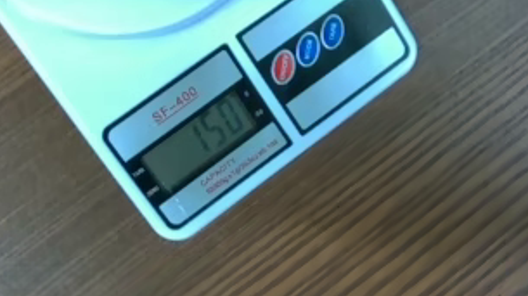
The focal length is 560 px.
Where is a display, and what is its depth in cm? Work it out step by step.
Position in the image: (215, 132)
Endpoints: (153, 174), (245, 109)
Span in the image = sqrt((245 - 153)**2 + (174 - 109)**2) = 113 px
Actual span ~ 5.0 cm
Distance = focal length * actual span / span in the image = 560 * 5.0 / 113 = 24.8 cm
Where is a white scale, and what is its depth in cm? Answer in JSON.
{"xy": [253, 56], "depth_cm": 25.3}
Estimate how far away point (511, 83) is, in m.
0.293
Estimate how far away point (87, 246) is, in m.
0.260
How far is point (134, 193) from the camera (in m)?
0.246
